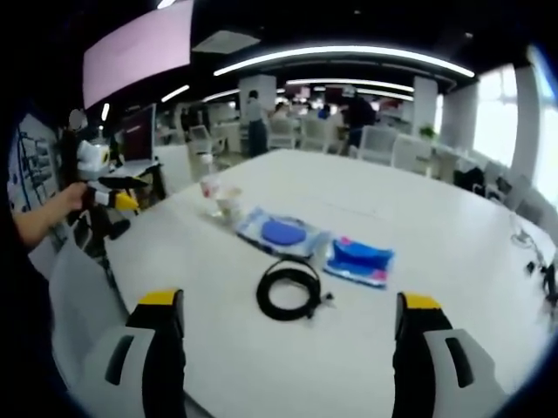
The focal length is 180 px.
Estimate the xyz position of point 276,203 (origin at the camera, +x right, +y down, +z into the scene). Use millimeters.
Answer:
(-33, -28, 572)

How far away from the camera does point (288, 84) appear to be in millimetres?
3062

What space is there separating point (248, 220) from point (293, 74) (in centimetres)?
588.7

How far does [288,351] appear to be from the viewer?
0.208m

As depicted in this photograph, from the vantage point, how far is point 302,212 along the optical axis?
0.522m

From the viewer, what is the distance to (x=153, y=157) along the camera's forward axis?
1.825 feet

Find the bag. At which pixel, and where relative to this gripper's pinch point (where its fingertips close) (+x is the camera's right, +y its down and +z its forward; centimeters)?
[279, 234], offset (-2.9, -0.5, 29.2)

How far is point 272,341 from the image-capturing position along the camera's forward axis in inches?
8.72

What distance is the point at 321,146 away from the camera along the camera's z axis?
2.681 meters

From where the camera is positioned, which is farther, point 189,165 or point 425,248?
point 189,165

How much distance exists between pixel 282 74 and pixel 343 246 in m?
6.068

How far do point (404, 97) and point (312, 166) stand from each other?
5625 millimetres

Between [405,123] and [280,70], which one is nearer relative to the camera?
[405,123]

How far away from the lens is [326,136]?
100.49 inches

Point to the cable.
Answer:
(289, 293)

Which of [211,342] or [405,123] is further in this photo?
[405,123]

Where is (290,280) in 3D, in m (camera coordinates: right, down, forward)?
(0.006, 0.125, 0.322)

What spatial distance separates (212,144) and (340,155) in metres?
2.206

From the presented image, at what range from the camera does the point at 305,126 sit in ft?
9.068
